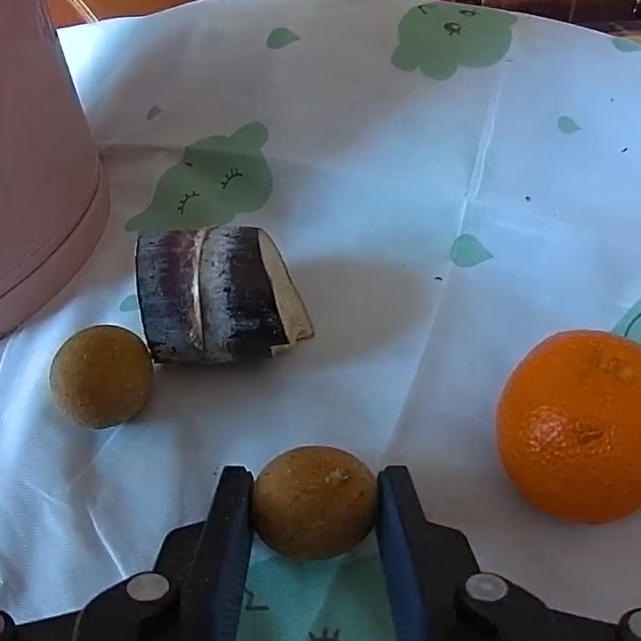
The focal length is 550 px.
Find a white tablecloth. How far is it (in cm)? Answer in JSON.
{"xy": [482, 174], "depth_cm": 17.7}
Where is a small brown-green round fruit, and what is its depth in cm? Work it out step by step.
Position in the image: (315, 501)
Edges: (253, 503), (377, 503)
Size in the image = 377 − 253 = 124 px
True size ≈ 2.6 cm
Distance = focal length × true size / size in the image = 550 × 2.6 / 124 = 11.5 cm
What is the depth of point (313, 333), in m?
0.161
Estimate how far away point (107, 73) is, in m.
0.229
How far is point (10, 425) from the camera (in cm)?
14.2
